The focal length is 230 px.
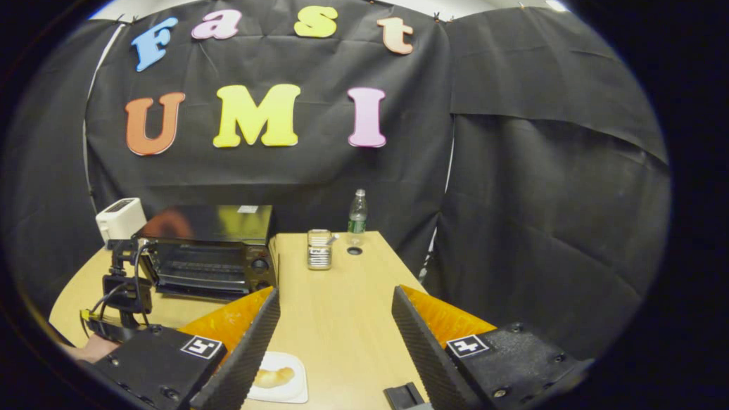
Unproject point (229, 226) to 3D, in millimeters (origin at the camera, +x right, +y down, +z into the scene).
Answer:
(-309, 57, 450)

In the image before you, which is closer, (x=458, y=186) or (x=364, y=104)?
(x=364, y=104)

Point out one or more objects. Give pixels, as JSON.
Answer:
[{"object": "water bottle", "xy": [359, 212]}, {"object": "golden pastry", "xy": [274, 377]}, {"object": "small black block", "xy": [404, 395]}, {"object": "oven", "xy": [208, 255]}, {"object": "small glass jar", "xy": [319, 249]}]

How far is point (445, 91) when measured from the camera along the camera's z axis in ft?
3.147

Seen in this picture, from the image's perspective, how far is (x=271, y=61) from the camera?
68.6 centimetres

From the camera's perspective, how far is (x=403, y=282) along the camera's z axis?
1.966ft

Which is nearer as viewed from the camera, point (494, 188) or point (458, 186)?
point (494, 188)

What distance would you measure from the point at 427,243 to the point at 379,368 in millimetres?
975

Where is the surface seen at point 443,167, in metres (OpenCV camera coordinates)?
(0.410, -0.213, 1.088)

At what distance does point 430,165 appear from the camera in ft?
3.465

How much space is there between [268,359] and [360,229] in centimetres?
58.4

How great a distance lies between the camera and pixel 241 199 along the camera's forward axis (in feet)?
2.673

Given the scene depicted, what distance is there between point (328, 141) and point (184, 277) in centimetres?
75.7

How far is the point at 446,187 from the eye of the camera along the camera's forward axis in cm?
112.7

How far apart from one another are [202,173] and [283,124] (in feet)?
1.329

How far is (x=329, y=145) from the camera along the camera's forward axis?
883 mm

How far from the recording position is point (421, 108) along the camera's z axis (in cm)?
96.0
